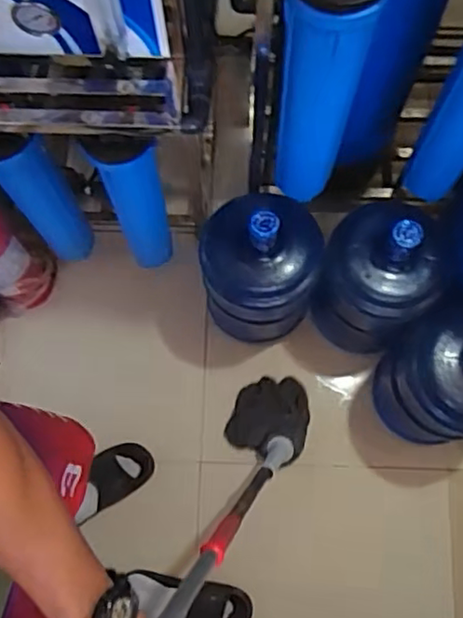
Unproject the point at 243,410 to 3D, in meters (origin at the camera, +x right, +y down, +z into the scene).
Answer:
(0.029, 0.245, 1.508)

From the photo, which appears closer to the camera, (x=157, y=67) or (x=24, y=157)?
(x=157, y=67)

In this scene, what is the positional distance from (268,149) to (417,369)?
750mm

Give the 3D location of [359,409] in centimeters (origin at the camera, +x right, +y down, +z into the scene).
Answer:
(31.2, 24.6, 153.4)

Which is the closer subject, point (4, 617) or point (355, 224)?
point (4, 617)

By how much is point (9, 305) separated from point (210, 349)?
49.8cm

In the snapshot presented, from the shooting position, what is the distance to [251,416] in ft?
4.909

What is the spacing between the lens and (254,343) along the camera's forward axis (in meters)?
1.571

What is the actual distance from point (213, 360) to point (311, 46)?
36.25 inches

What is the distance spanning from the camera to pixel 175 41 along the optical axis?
3.126 feet

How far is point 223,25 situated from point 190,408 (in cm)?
101.1

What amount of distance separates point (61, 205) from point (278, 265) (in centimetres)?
47.2

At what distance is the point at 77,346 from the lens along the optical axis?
157.2 cm

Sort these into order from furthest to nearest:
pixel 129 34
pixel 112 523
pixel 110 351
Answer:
pixel 110 351 > pixel 112 523 > pixel 129 34

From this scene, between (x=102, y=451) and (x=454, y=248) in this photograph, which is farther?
(x=102, y=451)

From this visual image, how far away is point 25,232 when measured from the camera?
139.7 cm

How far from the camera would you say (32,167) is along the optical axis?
4.034 ft

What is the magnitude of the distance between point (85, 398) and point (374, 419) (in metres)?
0.707

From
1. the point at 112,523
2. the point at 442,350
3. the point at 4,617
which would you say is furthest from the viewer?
the point at 112,523

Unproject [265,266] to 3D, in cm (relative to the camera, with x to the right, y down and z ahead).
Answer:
(6.6, -8.1, 121.3)

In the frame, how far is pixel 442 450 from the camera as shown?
1.527 meters

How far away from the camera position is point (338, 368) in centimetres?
155.8

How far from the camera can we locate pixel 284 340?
1564 mm
